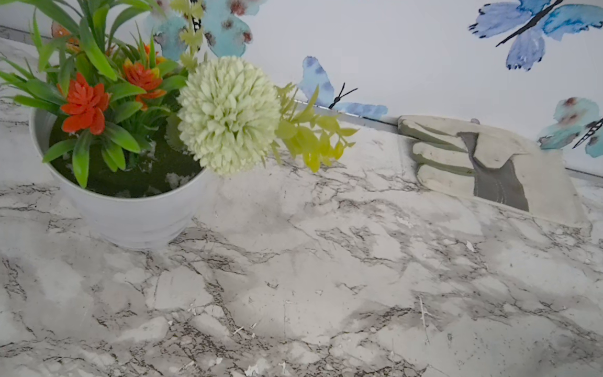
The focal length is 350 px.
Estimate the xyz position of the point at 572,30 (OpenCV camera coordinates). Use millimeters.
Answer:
(292, -157, 475)

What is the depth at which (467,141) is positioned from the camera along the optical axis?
543 mm

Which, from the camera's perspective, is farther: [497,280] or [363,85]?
[363,85]

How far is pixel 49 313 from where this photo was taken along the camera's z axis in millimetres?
254

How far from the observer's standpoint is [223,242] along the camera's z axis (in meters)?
0.344

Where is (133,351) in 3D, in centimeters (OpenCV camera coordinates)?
(-14.1, 12.7, 26.1)

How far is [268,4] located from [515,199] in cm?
38.4

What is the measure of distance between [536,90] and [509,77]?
47mm

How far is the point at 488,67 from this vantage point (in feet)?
1.650

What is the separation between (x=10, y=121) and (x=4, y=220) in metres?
0.111

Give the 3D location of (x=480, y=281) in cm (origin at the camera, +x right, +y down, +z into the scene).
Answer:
(19.7, 10.2, 42.5)

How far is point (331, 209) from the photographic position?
41.2 centimetres

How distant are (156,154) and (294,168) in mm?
190

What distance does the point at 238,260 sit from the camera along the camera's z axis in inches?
13.35

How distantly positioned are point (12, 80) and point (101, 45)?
65 mm

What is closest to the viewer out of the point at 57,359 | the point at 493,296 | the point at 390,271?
the point at 57,359

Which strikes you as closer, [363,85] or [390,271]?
[390,271]

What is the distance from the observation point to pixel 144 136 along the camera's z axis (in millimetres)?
226

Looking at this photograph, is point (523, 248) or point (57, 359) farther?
point (523, 248)

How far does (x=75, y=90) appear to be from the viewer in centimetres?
18.5

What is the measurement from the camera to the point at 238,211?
0.369 m

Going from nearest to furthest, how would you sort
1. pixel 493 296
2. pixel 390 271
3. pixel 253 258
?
1. pixel 253 258
2. pixel 390 271
3. pixel 493 296

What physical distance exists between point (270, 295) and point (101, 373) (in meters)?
0.161
